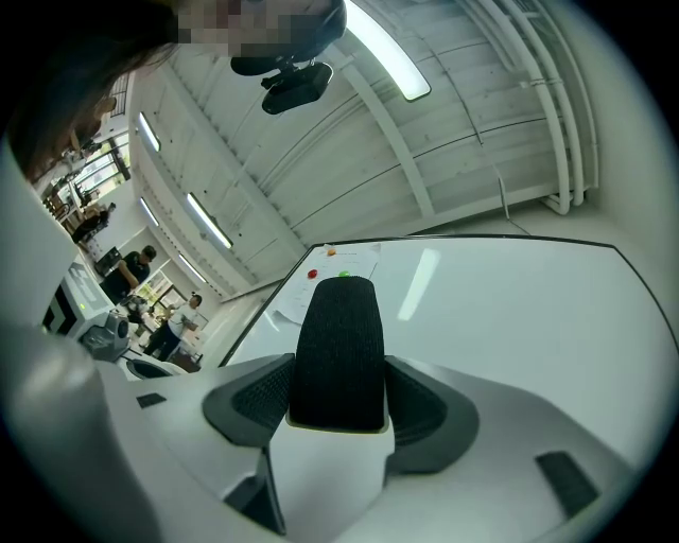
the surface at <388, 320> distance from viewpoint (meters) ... 0.3
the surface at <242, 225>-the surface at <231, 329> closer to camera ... surface at <242, 225>
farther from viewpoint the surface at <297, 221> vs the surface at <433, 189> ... surface at <297, 221>
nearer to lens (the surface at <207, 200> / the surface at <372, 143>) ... surface at <372, 143>
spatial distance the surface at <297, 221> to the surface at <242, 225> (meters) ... 1.2
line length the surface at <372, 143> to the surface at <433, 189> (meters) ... 0.7
